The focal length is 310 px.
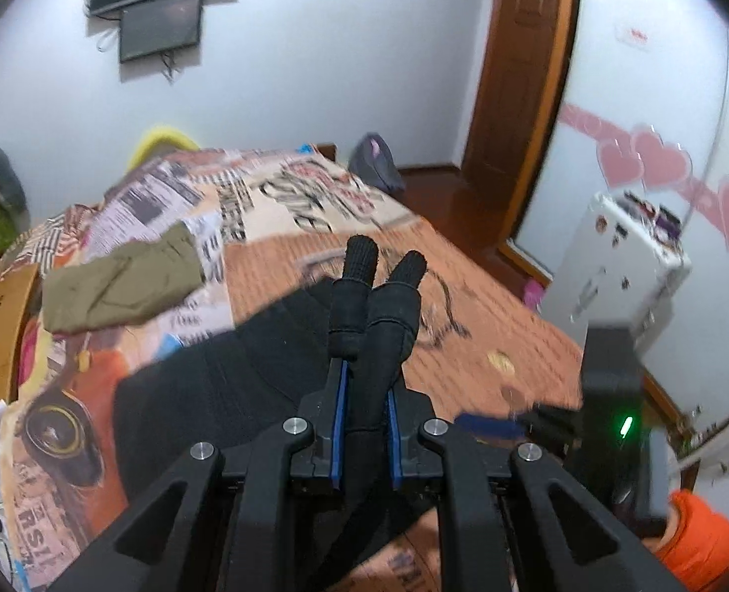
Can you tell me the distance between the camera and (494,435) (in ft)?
0.667

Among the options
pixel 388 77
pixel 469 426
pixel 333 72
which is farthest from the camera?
pixel 388 77

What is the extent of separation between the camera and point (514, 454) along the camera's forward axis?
64 mm

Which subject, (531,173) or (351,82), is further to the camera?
(351,82)

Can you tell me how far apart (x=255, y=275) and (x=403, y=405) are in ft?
1.167

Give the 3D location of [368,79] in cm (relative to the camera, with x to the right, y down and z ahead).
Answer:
(2.2, -129.3, 149.1)

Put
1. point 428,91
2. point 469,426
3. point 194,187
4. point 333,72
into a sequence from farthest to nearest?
point 428,91 → point 333,72 → point 194,187 → point 469,426

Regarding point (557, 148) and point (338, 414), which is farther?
point (557, 148)

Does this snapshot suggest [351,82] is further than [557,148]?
Yes

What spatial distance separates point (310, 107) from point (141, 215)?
1295mm

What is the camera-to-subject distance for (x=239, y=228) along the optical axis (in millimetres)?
453

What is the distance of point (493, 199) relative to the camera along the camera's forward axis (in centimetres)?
204.8

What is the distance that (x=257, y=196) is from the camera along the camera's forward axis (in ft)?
1.949

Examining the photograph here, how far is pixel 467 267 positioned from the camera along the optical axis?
0.509 meters

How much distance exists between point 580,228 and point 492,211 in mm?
1172

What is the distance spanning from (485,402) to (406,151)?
2104 millimetres

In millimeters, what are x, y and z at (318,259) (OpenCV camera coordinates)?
(-67, -53, 444)

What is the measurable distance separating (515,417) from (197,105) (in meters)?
1.677

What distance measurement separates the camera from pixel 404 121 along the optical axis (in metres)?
1.824

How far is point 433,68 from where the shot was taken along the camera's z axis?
1607mm

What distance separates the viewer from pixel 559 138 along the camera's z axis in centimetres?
98.7

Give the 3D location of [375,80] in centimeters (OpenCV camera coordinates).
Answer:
(6.5, -130.4, 151.2)

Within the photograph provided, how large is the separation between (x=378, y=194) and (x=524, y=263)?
3.432 ft
